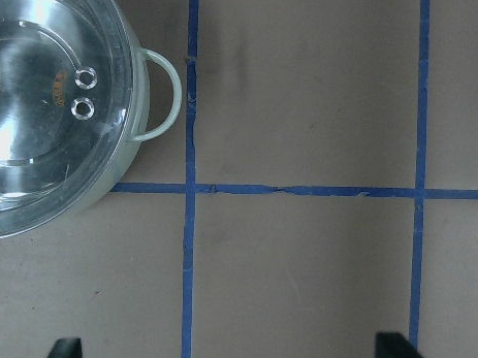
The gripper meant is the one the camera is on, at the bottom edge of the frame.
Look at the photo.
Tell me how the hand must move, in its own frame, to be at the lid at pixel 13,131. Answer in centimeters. In the end effector's frame, the offset from the fingertips to the lid at pixel 13,131 is 16.0 cm to the left, 6.5 cm up and 25.0 cm forward.
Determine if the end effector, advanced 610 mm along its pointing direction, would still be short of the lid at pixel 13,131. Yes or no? No.
